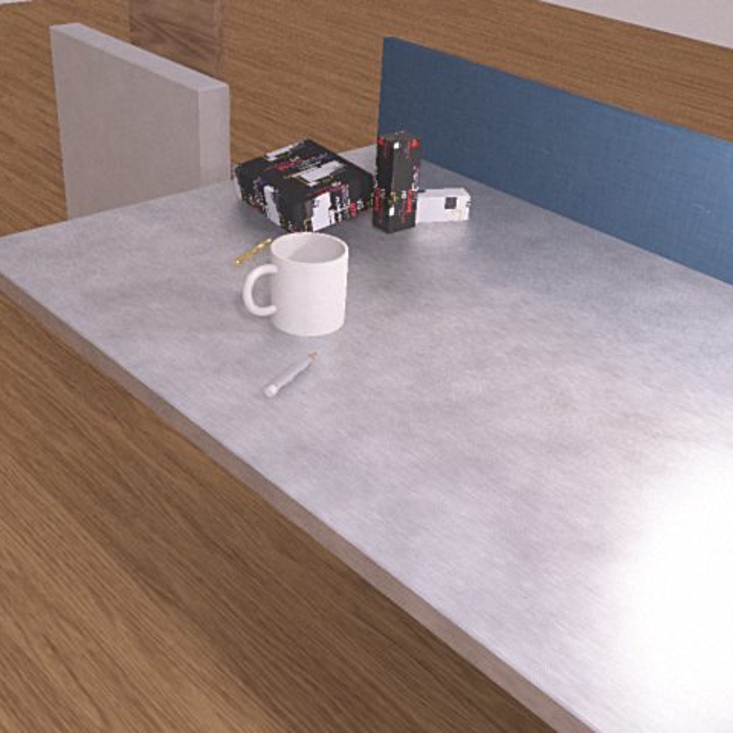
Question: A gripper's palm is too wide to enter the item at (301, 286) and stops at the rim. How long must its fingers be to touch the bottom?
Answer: 3.2 inches.

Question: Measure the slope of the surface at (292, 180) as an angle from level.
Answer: 10 degrees.

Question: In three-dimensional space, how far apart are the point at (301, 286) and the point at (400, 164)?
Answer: 12.9 inches.

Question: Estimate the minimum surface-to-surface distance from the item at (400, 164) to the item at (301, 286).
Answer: 9.0 inches.

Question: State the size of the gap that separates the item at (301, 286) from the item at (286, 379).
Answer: 1.9 inches.

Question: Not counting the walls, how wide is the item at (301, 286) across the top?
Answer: 3.2 inches.

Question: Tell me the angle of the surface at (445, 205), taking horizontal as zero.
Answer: 88 degrees.

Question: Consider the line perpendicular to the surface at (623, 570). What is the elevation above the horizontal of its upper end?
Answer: 90 degrees.

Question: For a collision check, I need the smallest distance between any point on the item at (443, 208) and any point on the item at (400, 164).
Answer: 0.3 inches.

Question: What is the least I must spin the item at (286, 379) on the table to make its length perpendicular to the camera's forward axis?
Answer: 62 degrees.

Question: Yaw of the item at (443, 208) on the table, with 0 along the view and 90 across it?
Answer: 73 degrees.

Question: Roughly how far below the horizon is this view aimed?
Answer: 31 degrees.

